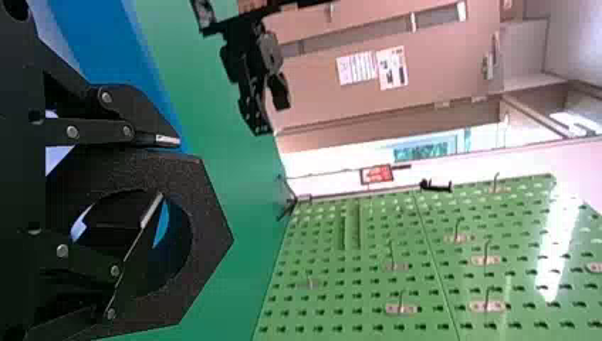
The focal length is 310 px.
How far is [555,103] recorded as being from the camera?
2.26 m

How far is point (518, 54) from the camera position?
245.2 centimetres

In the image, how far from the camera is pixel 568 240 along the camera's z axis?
33.45 inches

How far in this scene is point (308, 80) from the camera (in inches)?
104.87

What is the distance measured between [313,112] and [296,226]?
1.72 meters

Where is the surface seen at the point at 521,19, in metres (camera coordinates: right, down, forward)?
(1.869, -1.315, 2.583)

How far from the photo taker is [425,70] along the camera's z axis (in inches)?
94.23

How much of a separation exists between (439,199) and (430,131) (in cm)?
163.7

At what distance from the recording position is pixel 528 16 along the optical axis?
101.00 inches

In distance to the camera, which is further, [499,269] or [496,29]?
[496,29]

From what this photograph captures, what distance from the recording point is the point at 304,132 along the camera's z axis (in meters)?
2.85

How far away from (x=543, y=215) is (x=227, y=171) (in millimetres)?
976

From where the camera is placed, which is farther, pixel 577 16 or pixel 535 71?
pixel 535 71

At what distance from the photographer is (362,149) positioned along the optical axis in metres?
3.20

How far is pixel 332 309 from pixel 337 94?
2.11 metres

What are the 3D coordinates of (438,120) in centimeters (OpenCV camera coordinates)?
(113.6, -44.6, 256.1)

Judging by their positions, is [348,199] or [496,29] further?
[496,29]

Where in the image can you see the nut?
(210,237)
